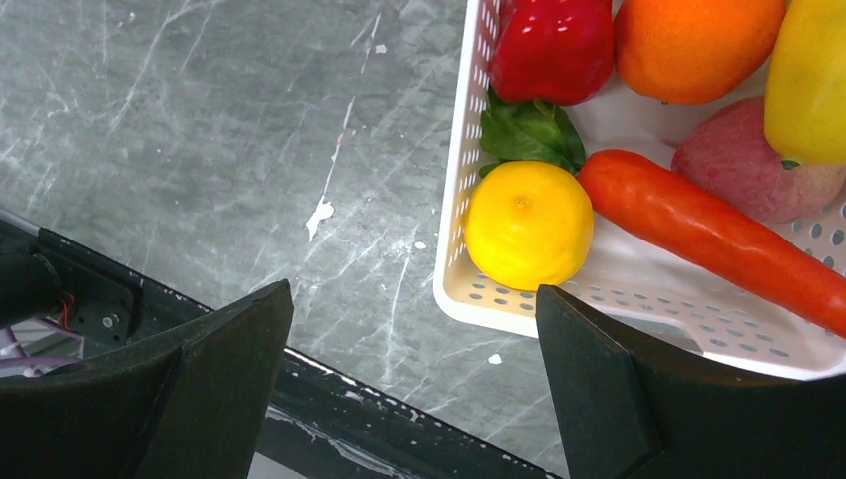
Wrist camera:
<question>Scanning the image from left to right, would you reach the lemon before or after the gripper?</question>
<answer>after</answer>
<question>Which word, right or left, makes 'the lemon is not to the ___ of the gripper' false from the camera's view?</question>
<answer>right</answer>
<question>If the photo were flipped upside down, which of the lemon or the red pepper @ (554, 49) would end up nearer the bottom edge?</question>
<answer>the red pepper</answer>
